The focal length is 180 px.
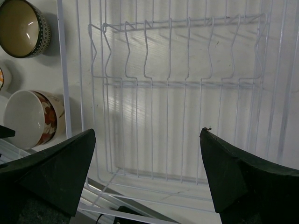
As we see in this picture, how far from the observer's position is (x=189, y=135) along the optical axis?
0.360m

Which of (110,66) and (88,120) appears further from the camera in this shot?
(88,120)

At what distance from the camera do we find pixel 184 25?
0.330 meters

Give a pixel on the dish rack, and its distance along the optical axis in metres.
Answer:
[151,84], 0.358 metres

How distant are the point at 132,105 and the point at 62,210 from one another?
29.0 cm

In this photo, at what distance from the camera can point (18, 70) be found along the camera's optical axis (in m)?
0.446

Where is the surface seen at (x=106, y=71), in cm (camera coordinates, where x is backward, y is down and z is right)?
(-38.4, -8.3, -9.8)

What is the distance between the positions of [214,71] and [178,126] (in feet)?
0.400

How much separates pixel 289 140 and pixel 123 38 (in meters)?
0.357

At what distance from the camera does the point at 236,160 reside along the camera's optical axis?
3.32 inches

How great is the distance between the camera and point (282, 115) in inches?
12.26

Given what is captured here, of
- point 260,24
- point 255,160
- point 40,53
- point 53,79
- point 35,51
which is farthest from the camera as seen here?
point 53,79

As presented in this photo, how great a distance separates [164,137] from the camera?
0.374 meters

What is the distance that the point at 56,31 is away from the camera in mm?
399

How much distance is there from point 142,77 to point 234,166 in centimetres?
30.1

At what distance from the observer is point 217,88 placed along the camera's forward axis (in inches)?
13.09

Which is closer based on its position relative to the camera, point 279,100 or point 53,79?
point 279,100

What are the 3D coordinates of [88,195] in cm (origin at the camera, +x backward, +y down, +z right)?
(-45.1, 20.9, -16.0)
